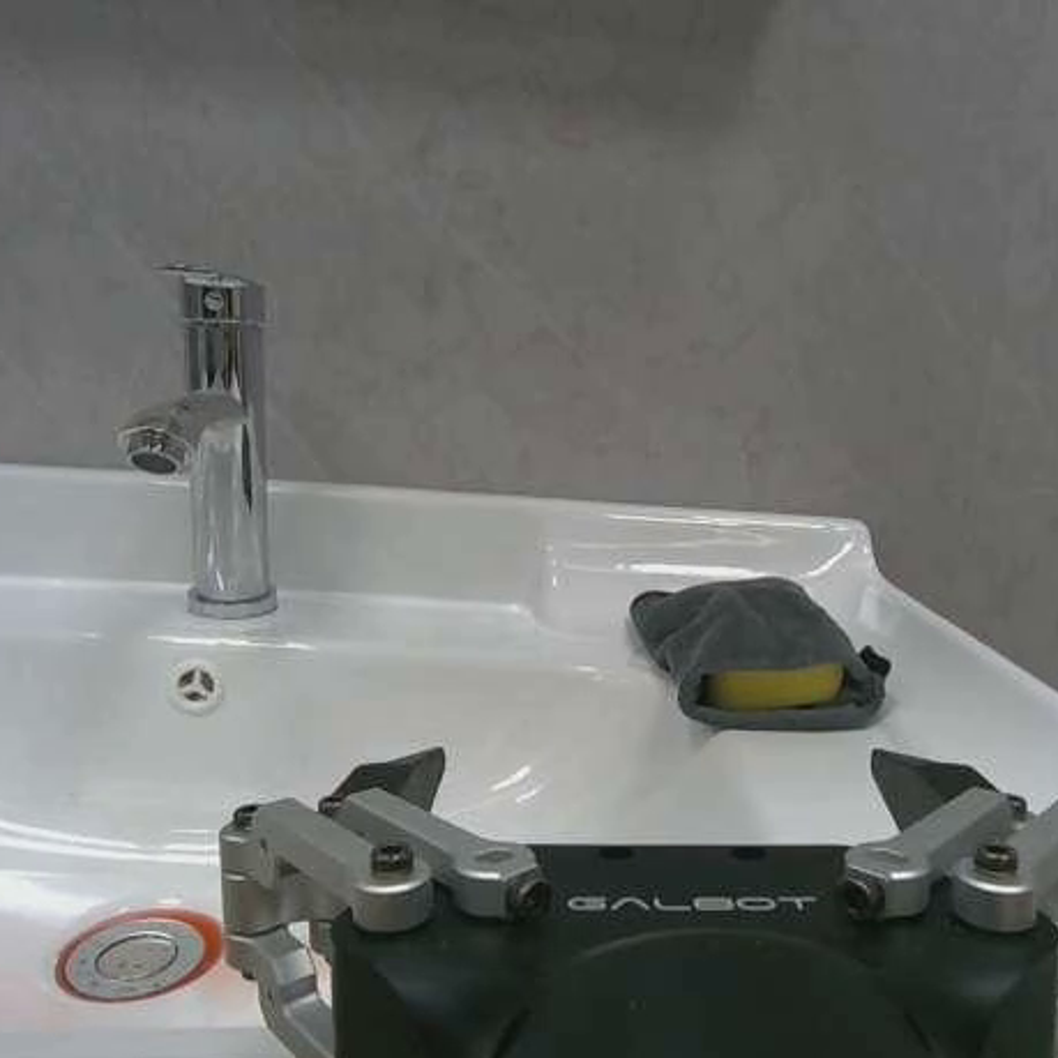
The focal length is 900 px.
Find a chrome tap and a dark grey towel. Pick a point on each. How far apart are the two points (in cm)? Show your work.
Chrome tap: pixel (224, 409), depth ≈ 48.2 cm
Dark grey towel: pixel (701, 632), depth ≈ 46.3 cm
Difference across the image ≈ 28.1 cm
Depth difference = 48.2 − 46.3 = 1.9 cm
Total distance = √(difference across the image² + depth difference²) = √(28.1² + 1.9²) = 28.2 cm
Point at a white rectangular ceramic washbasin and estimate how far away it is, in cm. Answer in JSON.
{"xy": [81, 727], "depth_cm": 48.3}
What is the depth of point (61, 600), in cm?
53.4
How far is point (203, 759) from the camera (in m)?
0.489
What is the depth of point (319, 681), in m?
0.497
